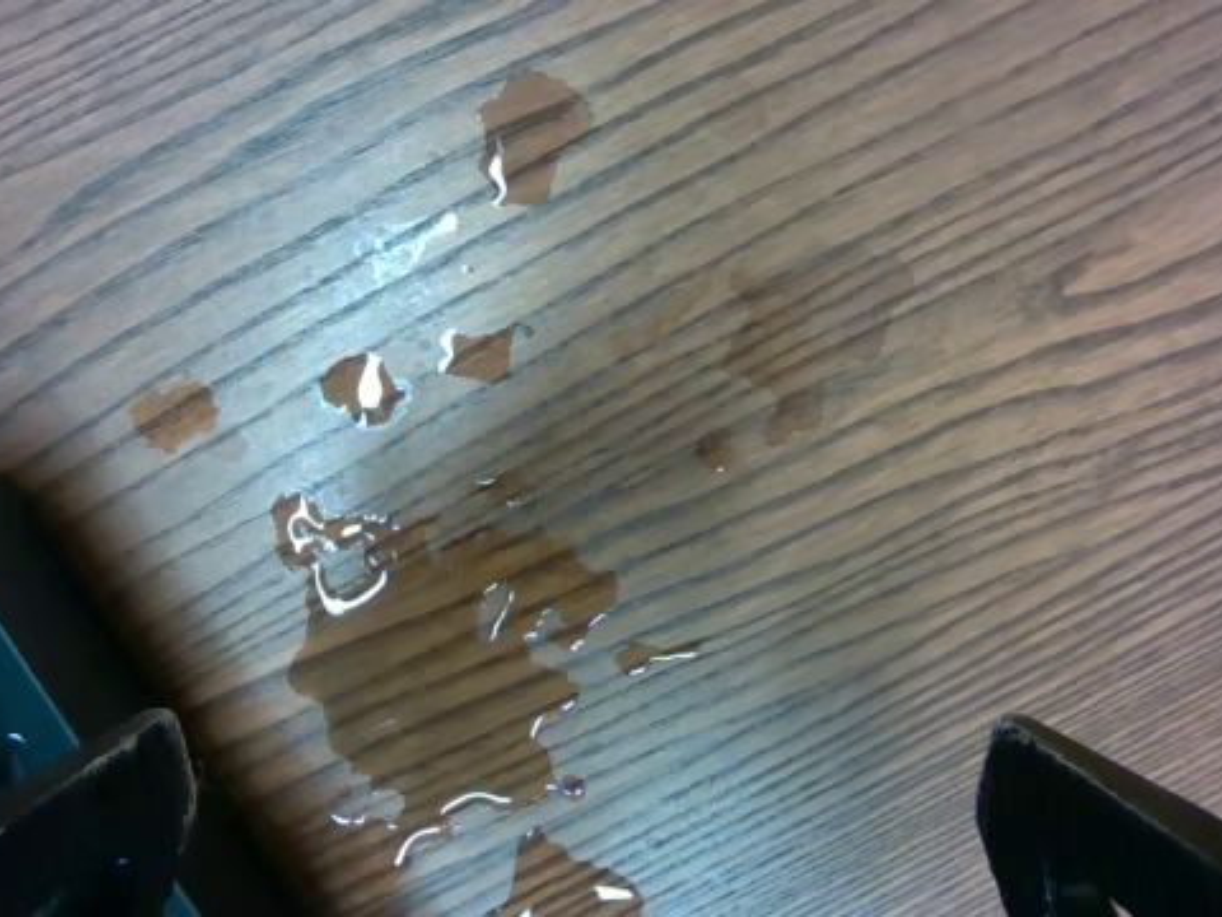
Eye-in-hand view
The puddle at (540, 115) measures 2.0 cm across.
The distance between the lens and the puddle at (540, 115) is 18.8 cm.
